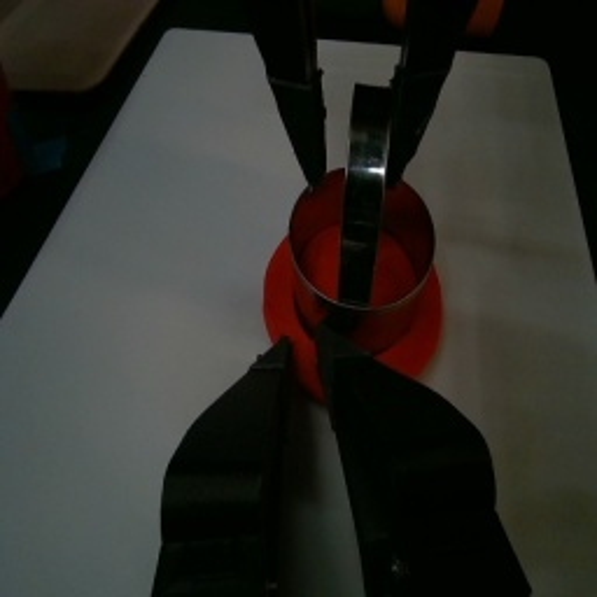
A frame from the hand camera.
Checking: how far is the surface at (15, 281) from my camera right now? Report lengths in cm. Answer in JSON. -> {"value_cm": 17.9}
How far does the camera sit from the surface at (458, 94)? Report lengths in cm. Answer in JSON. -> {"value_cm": 21.7}
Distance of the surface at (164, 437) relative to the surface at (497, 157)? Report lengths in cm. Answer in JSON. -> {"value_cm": 19.6}
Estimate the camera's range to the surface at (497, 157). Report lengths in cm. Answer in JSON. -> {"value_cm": 19.5}
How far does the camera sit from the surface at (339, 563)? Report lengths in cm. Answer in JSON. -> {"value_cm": 12.3}
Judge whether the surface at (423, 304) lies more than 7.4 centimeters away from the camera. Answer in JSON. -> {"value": true}
